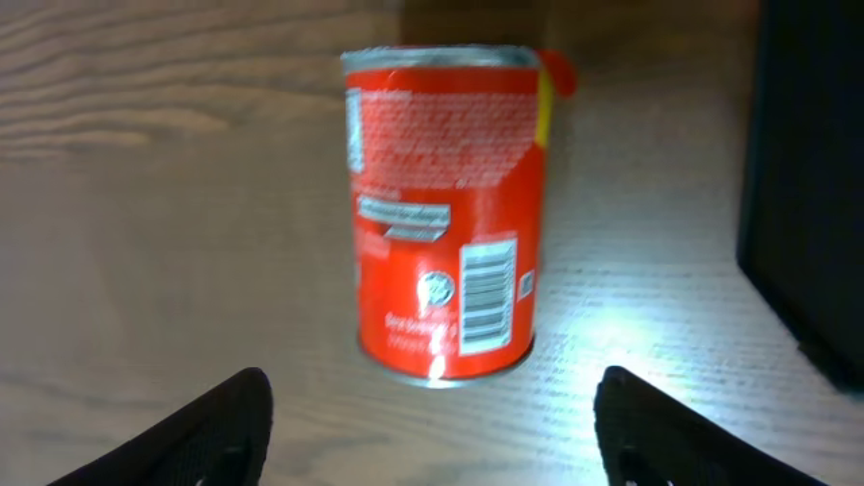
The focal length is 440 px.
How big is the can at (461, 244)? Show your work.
True size ≈ 9.9 cm
Edges: (457, 46), (464, 382)
Size in pixels = sqrt((464 - 457)^2 + (382 - 46)^2) = 336 px
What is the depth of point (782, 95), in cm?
13.6
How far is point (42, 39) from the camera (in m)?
0.255
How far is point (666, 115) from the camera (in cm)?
15.5
